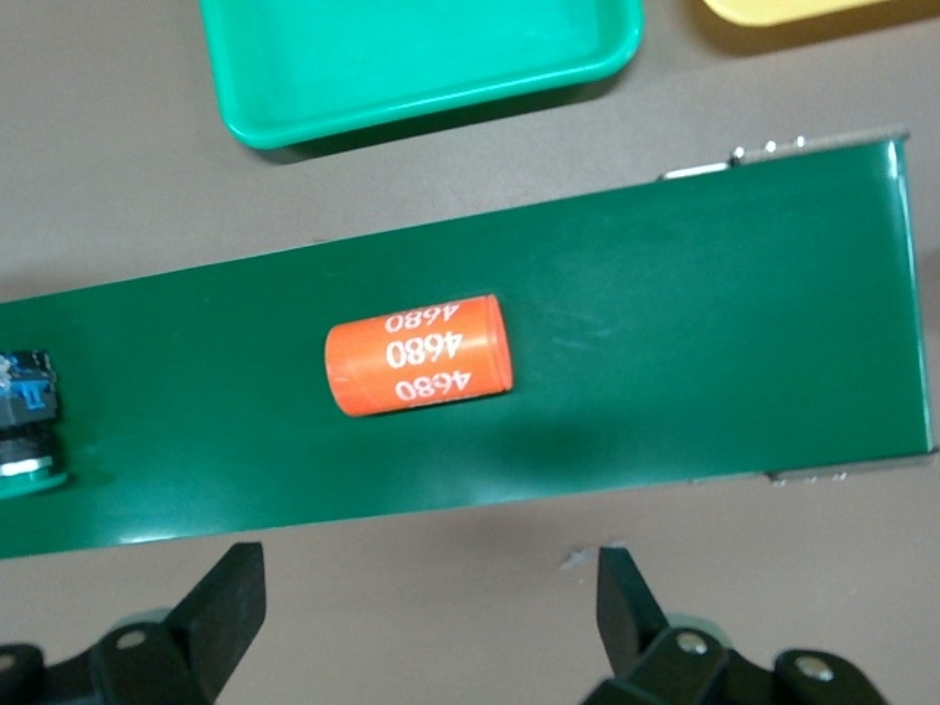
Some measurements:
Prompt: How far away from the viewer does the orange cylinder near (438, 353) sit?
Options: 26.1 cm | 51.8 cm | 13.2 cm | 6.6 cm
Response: 26.1 cm

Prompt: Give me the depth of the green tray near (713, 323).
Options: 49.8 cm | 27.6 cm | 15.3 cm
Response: 27.6 cm

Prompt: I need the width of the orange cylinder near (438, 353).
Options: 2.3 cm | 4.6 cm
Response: 4.6 cm

